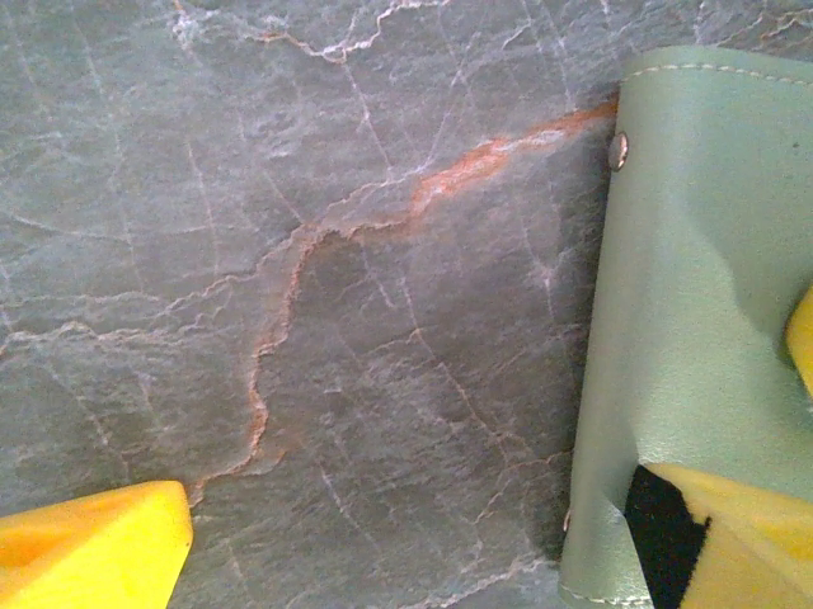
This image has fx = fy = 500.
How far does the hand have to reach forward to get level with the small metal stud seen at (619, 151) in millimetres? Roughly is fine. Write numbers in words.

Twenty-five millimetres.

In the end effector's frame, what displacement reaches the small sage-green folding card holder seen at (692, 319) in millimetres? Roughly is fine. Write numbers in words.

Fifty-three millimetres to the right, thirty millimetres up and thirteen millimetres forward.

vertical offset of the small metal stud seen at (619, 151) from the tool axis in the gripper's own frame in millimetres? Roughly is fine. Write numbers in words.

Fifty-eight millimetres up.

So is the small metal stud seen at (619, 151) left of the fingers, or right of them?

Right.

